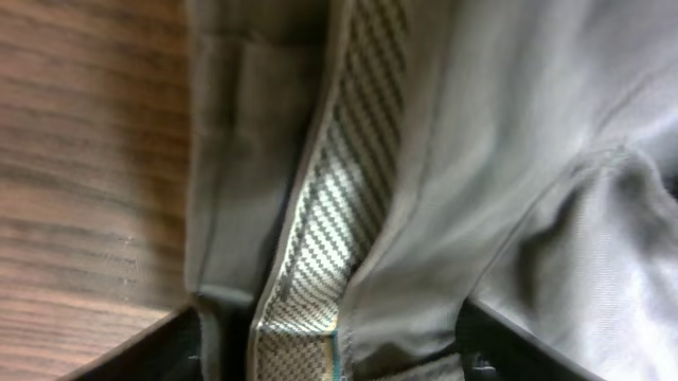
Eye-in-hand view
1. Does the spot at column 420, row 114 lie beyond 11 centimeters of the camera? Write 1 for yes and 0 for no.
0
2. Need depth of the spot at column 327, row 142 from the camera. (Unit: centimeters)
About 7.0 centimeters
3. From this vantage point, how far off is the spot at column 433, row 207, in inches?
About 3.2 inches
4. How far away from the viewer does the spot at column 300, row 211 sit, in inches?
About 2.9 inches
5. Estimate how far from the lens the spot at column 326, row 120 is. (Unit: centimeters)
About 6.8 centimeters
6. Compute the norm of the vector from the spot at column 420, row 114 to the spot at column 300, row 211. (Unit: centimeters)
About 3.2 centimeters
